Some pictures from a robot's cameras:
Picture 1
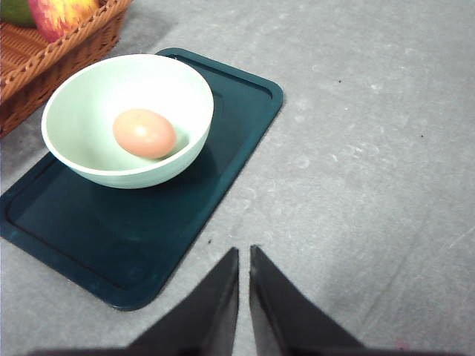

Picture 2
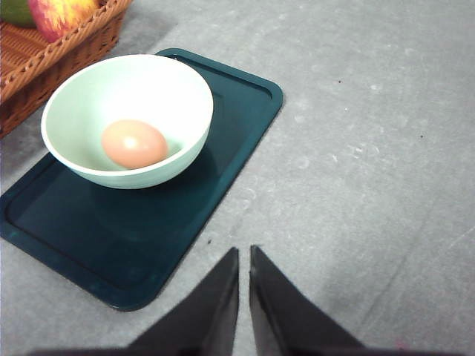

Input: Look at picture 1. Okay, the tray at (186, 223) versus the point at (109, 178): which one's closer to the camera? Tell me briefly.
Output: The point at (109, 178), by the look of it.
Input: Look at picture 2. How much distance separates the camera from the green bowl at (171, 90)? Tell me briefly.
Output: 30.7 cm.
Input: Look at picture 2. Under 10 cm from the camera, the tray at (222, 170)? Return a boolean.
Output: false
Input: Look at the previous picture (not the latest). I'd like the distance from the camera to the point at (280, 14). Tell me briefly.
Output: Around 45.8 cm.
